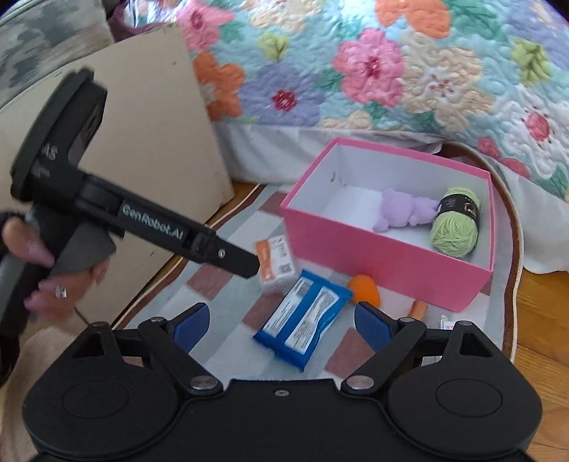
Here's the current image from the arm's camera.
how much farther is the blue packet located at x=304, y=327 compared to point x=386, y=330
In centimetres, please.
22.7 centimetres
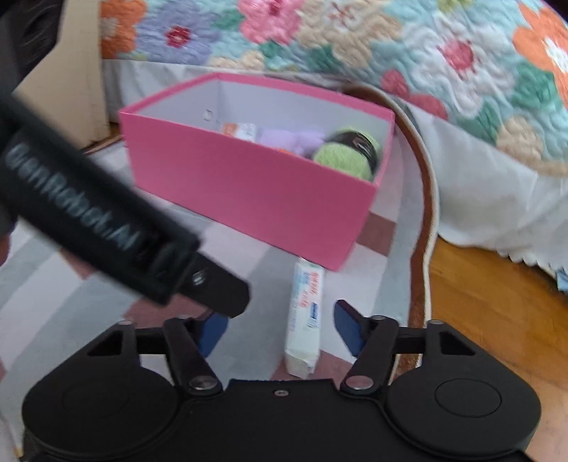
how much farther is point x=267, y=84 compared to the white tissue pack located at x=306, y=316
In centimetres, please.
16.7 centimetres
